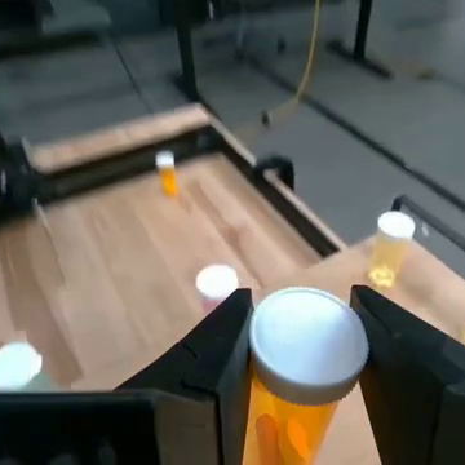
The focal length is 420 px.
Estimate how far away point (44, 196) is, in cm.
63.6
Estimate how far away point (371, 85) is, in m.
2.95
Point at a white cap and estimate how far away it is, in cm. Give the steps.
Pixel: (306, 335)
Endpoints: (309, 288), (309, 404)
Span in pixels = 404 - 288 = 116 px
True span ≈ 2.5 cm
Distance = focal length * true span / span in pixels = 420 * 2.5 / 116 = 9.1 cm
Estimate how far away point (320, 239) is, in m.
0.57
